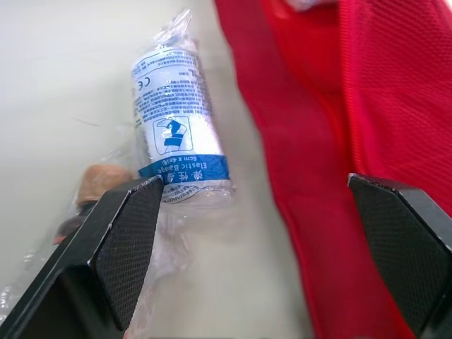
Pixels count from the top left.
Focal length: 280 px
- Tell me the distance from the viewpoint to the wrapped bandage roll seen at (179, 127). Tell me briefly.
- Maybe 114 mm.
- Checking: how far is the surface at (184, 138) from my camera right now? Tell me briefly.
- Its depth is about 113 mm.
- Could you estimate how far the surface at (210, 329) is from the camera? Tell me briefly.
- The depth is 102 mm.
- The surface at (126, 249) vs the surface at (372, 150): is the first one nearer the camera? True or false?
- True.
